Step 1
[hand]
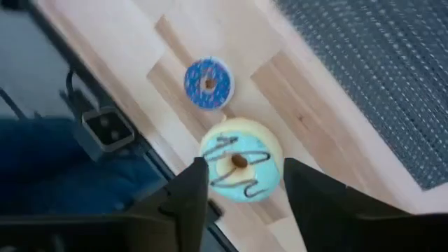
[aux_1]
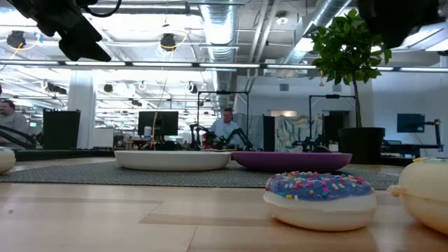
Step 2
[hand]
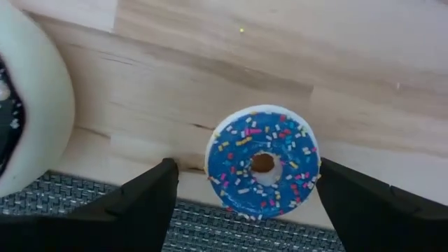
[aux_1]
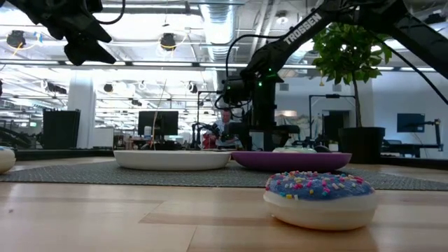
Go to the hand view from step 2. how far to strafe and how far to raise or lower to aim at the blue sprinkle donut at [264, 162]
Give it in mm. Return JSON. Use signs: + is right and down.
{"right_mm": 6, "down_mm": -8}
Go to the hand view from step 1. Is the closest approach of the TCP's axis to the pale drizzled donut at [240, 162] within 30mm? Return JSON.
{"result": false}
